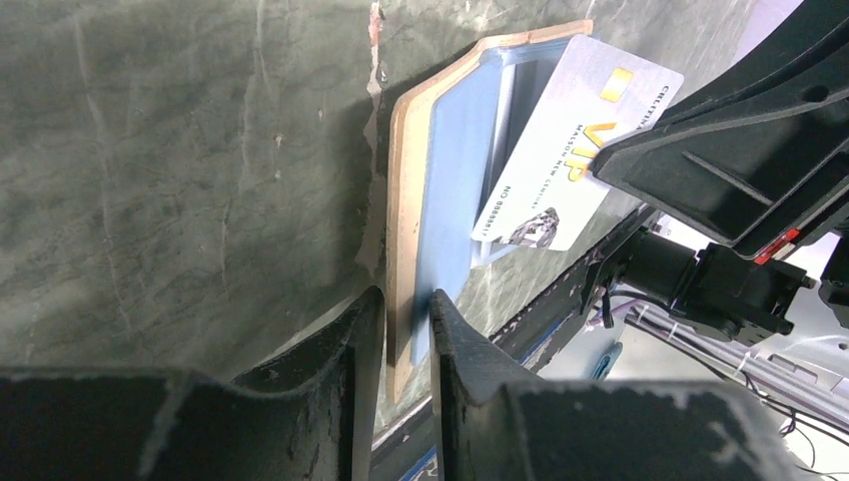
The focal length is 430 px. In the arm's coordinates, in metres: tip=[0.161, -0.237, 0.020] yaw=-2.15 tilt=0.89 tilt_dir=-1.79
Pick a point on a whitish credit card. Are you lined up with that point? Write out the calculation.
Whitish credit card: at (609, 92)
Spot straight below the gripper: (405, 293)
Error right in the image ≈ 0.082 m
Error up in the image ≈ 0.056 m
Image right, in the arm's axes = (cos(yaw), sin(yaw)) = (cos(-2.15), sin(-2.15)) = (-0.547, -0.837)
Image up, in the arm's axes = (-sin(yaw), cos(yaw)) = (0.837, -0.547)
Move = error right × image right + error up × image up = 0.082 × (-0.547, -0.837) + 0.056 × (0.837, -0.547) = (0.002, -0.099) m
Target = tip + move = (0.161, -0.237) + (0.002, -0.099) = (0.163, -0.336) m
Distance to move = √(0.002² + (-0.099)²) = 0.099 m
Lined up (within 0.02 m)? 0.099 ≥ 0.02, so no
